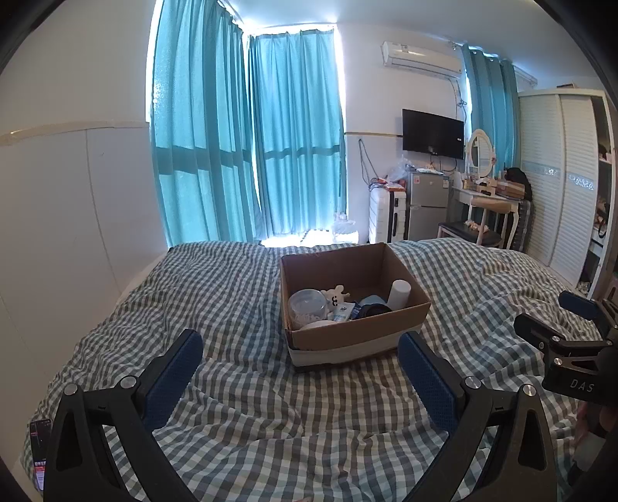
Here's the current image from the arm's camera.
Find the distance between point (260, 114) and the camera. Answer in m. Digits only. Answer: 2.039
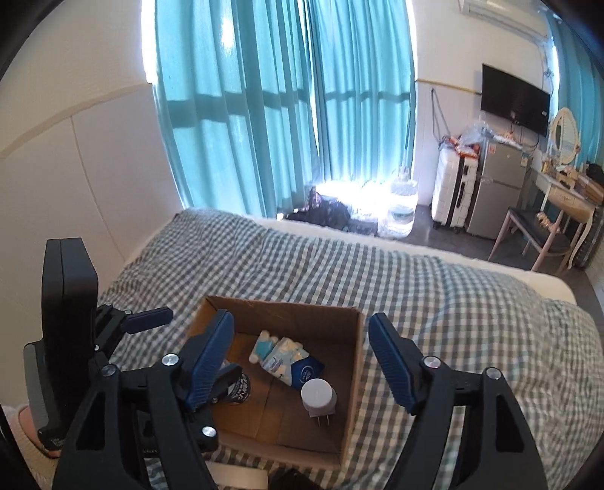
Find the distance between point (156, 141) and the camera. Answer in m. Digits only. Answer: 0.652
